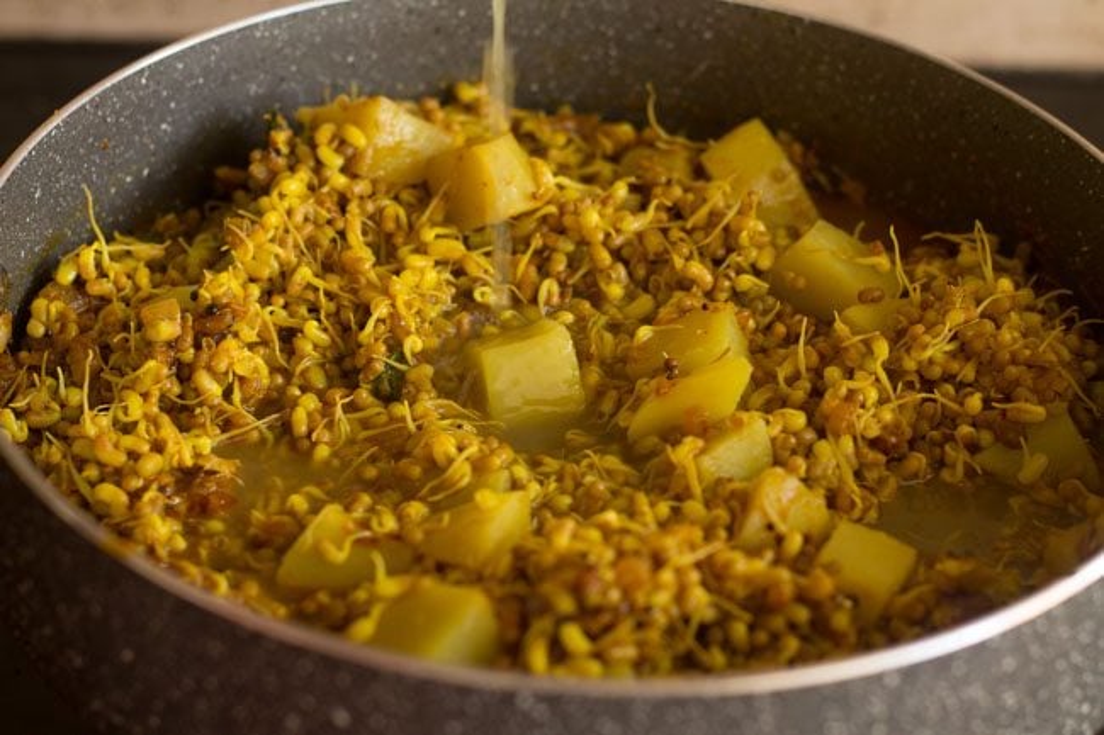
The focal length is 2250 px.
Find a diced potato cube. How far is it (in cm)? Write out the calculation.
Pixel: (386, 136)
Endpoints: (304, 107), (432, 157)
Size in the image = sqrt((432 - 304)^2 + (157 - 107)^2) = 137 px
Physical size: about 2.9 cm
Distance from the camera = focal length * physical size / size in the image = 2250 * 2.9 / 137 = 47.6 cm
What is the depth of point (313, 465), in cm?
43.3
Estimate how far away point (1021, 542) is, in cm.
42.7
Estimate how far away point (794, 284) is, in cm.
46.7
